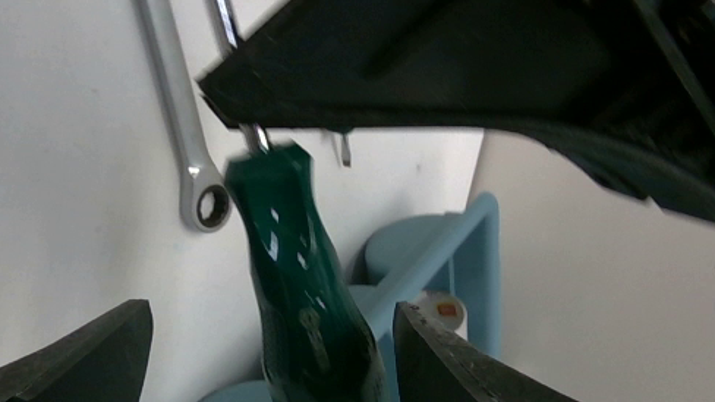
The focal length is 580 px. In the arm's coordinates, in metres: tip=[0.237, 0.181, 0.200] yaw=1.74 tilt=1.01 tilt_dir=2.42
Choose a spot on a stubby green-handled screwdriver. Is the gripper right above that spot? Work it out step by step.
Stubby green-handled screwdriver: pixel (323, 364)
Spot straight below the gripper: (268, 313)
Error right in the picture: about 0.001 m
Error up in the picture: about -0.009 m
Picture right, in the arm's axes = (cos(yaw), sin(yaw)) = (cos(1.74), sin(1.74)) = (-0.168, 0.986)
Picture up, in the arm's axes = (-sin(yaw), cos(yaw)) = (-0.986, -0.168)
Move = error right * picture right + error up * picture up = 0.001 * (-0.168, 0.986) + (-0.009) * (-0.986, -0.168) = (0.009, 0.002) m
New position = tip + move = (0.237, 0.181) + (0.009, 0.002) = (0.246, 0.183) m
Distance to move = sqrt(0.009^2 + 0.002^2) = 0.009 m
Lined up (within 0.02 m)? 0.009 < 0.02, so yes
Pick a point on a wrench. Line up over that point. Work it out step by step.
Wrench: pixel (205, 200)
Spot straight below the gripper: (268, 313)
Error right in the picture: about 0.144 m, ignoring height (the point only appears left of the landing spot because of the viewpoint)
Error up in the picture: about -0.027 m, ignoring height (the point only appears above the landing spot because of the viewpoint)
Picture right, in the arm's axes = (cos(yaw), sin(yaw)) = (cos(1.74), sin(1.74)) = (-0.168, 0.986)
Picture up, in the arm's axes = (-sin(yaw), cos(yaw)) = (-0.986, -0.168)
Move = error right * picture right + error up * picture up = 0.144 * (-0.168, 0.986) + (-0.027) * (-0.986, -0.168) = (0.002, 0.147) m
New position = tip + move = (0.237, 0.181) + (0.002, 0.147) = (0.239, 0.328) m
Distance to move = sqrt(0.002^2 + 0.147^2) = 0.147 m
Lined up already (within 0.02 m)? 0.147 >= 0.02, so no
